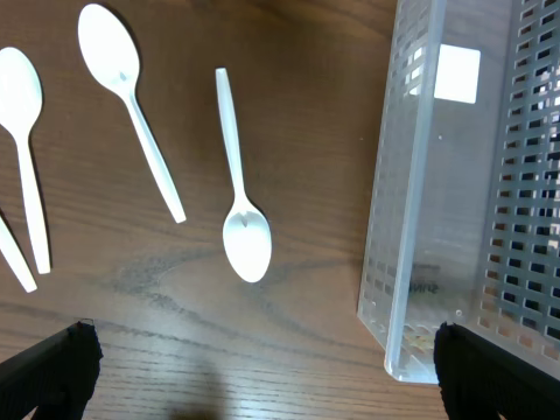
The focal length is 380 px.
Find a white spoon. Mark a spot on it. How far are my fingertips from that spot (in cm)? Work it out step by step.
Where the fingertips would meet: pixel (259, 344), depth ≈ 9.5 cm
White spoon: pixel (245, 225), depth ≈ 30.1 cm
Ahead = object depth - fingertip depth = 30.1 - 9.5 = 20.6 cm
Right of the fingertips ≈ -1.3 cm
Down from the fingertips ≈ -2.2 cm
Total distance = sqrt(ahead^2 + right^2 + down^2) = sqrt(20.6^2 + (-1.3)^2 + (-2.2)^2) = 20.8 cm
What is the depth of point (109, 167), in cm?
28.8
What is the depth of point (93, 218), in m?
0.289
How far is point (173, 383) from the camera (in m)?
0.302
